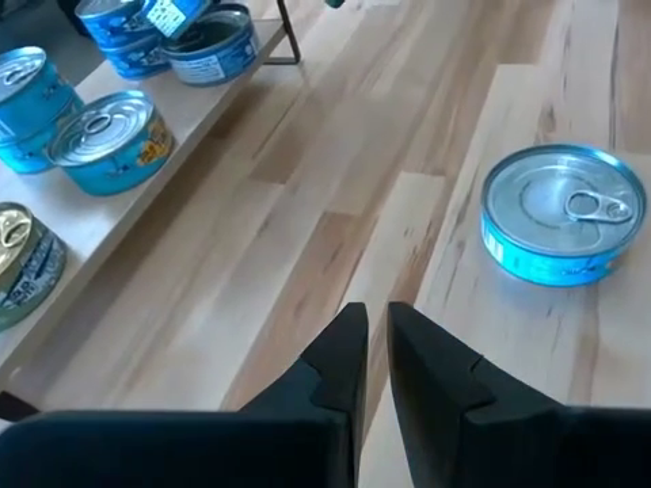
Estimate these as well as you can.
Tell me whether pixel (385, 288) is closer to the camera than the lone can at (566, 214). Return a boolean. false
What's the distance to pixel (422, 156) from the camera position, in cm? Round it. 34
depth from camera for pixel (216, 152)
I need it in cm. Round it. 41
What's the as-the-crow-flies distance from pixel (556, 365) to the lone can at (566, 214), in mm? 82
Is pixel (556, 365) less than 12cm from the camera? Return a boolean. false
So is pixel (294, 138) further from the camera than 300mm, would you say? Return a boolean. true
